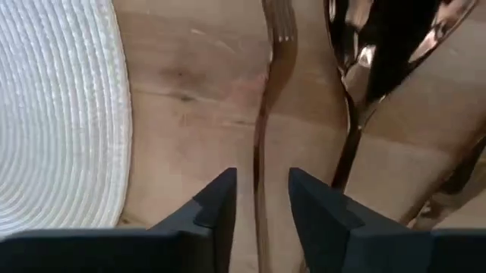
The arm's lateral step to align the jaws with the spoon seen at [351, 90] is 29 millimeters right.
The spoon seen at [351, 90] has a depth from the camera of 89 millimeters.
